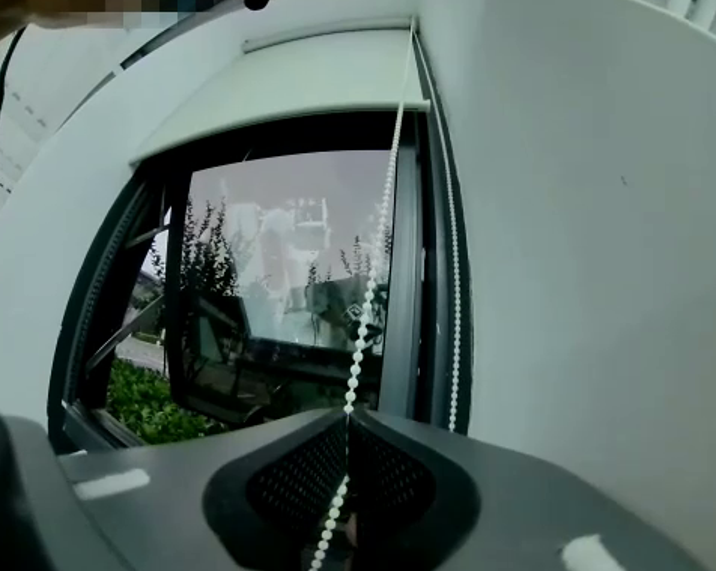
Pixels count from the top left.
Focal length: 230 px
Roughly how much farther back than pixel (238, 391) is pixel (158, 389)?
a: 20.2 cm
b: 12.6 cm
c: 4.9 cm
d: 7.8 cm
a
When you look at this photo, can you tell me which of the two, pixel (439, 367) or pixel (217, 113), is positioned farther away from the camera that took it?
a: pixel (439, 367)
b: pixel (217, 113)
b
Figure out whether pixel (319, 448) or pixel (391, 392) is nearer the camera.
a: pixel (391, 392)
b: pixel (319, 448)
b
